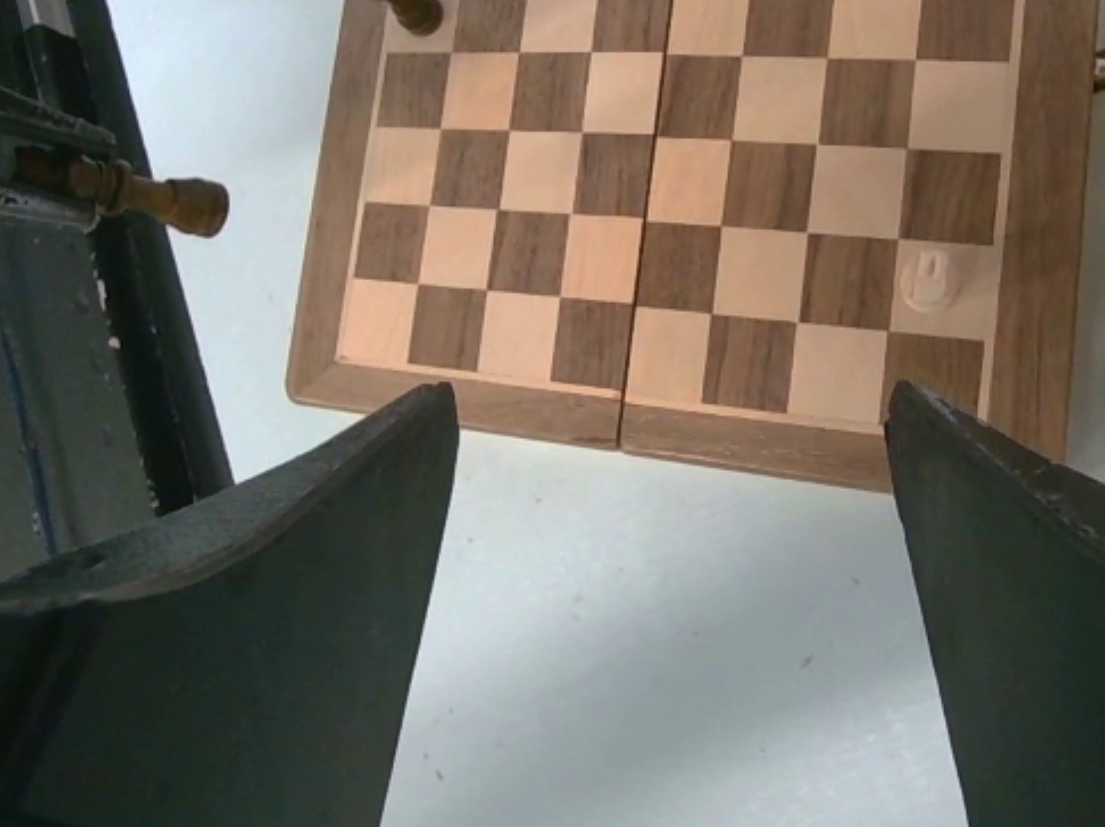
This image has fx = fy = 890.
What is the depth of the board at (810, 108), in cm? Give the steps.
Actual span ≈ 27.9 cm
Edges: (338, 74), (1084, 128)
Span in pixels = √((1084 - 338)² + (128 - 74)²) = 748 px
Distance from the camera = focal length · actual span / span in pixels = 890 · 27.9 / 748 = 33.2 cm
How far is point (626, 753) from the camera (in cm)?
32.1
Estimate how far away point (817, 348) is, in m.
0.294
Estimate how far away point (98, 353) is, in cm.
40.6
